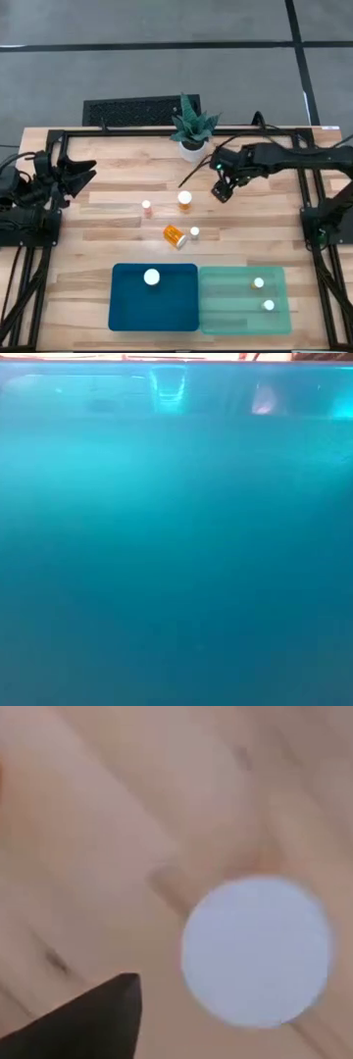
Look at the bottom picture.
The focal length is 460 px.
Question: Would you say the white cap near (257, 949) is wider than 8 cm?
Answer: No

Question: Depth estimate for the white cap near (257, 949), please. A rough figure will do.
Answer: 14 cm

